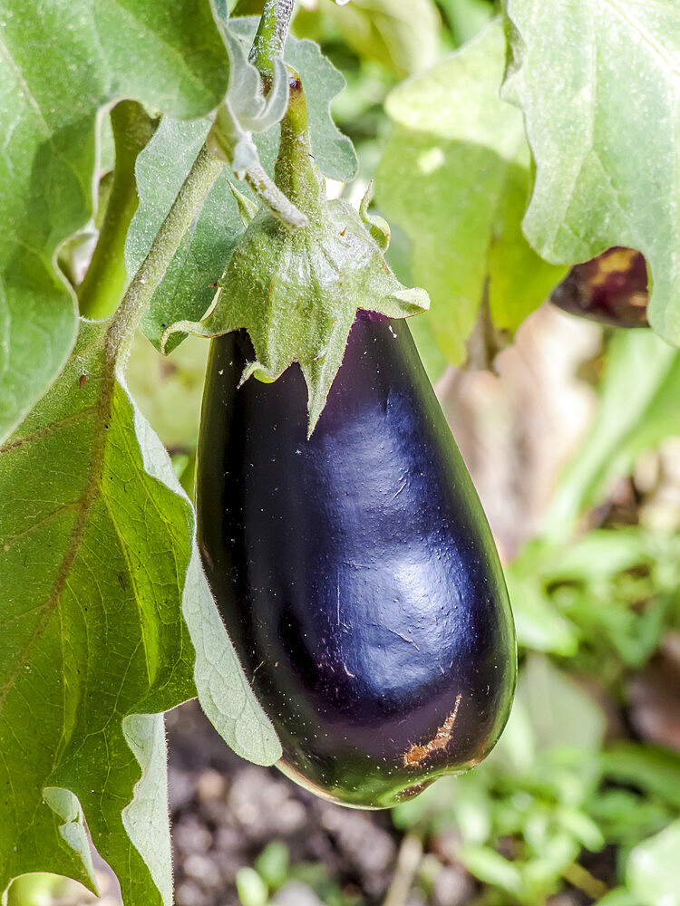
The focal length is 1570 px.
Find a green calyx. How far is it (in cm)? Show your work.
Location: (304, 274)
Opposite edges: (298, 79), (309, 432)
Size in pixels = sqrt((309 - 298)^2 + (432 - 79)^2) = 353 px
Real size: about 10.7 cm
Depth = focal length * real size / size in pixels = 1570 * 10.7 / 353 = 47.6 cm
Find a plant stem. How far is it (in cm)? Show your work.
Location: (160, 254)
Opposite edges: (108, 357), (209, 152)
Size in pixels = sqrt((209 - 108)^2 + (357 - 152)^2) = 229 px
Real size: about 6.7 cm
Depth = focal length * real size / size in pixels = 1570 * 6.7 / 229 = 45.9 cm
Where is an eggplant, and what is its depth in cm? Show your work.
Location: (353, 569)
Opposite edges: (244, 333), (414, 794)
Size in pixels = sqrt((414 - 244)^2 + (794 - 333)^2) = 491 px
Real size: about 15.5 cm
Depth = focal length * real size / size in pixels = 1570 * 15.5 / 491 = 49.6 cm
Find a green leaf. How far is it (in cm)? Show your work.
Location: (463, 192)
Opposite edges: (450, 56), (463, 358)
Size in pixels = sqrt((463 - 450)^2 + (358 - 56)^2) = 302 px
Real size: about 13.9 cm
Depth = focal length * real size / size in pixels = 1570 * 13.9 / 302 = 72.3 cm
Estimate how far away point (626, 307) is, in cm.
70.4
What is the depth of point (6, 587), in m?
0.510
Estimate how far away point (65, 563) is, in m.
0.509
